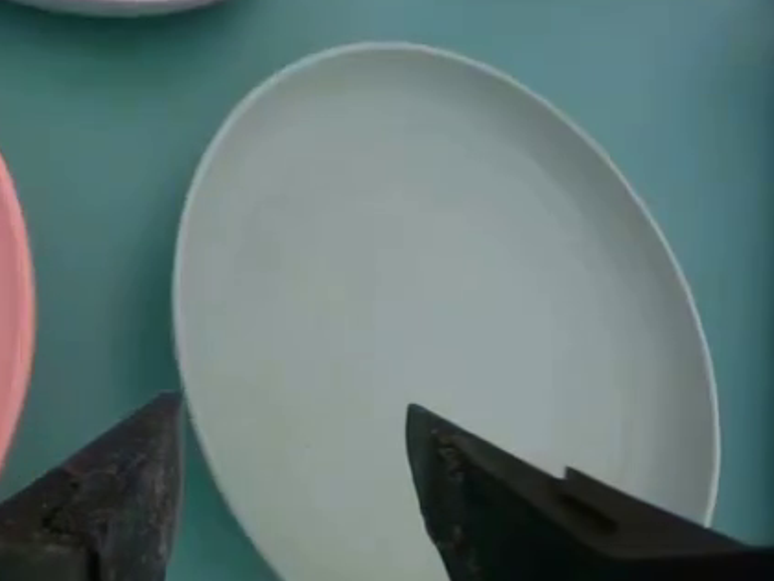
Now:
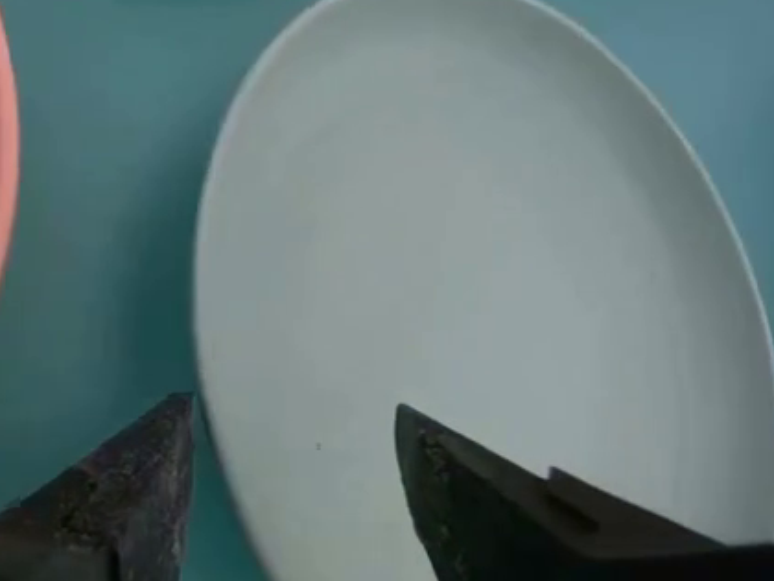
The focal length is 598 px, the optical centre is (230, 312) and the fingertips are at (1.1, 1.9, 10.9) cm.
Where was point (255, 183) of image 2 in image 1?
[223, 241]
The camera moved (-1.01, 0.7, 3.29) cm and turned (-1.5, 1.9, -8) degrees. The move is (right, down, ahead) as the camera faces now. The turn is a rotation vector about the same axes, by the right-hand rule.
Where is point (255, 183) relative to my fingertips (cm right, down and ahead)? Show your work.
Same point in image 1: (223, 241)
Lens distortion: small
With the camera's turn undone = (223, 241) rotated by (1.5, -1.9, 8) degrees = (214, 223)
Disparity in x = 214 − 255 = -41 px
Pixels from centre = 214 − 230 = -16 px
Depth = (focal length × move right − pixels from centre × move ahead) / disparity = (598 × (-1.01) − (-16) × 3.29) / (-41) = (-603.98 − (-52.64)) / (-41) = -551.34 / (-41) = 13.4 cm
Right of the camera = (x − centre x) × depth / focal length = (255 − 230) × 13.4 / 598 = 0.6 cm
Down from the camera = (y − centre y) × depth / focal length = (183 − 312) × 13.4 / 598 = -2.9 cm
From the fingertips = (right, down, depth) − fingertips = (0.6, -2.9, 13.4) − (1.1, 1.9, 10.9) = (-0.5, -4.8, 2.5) cm
Would closing now pinch that exact spot? no
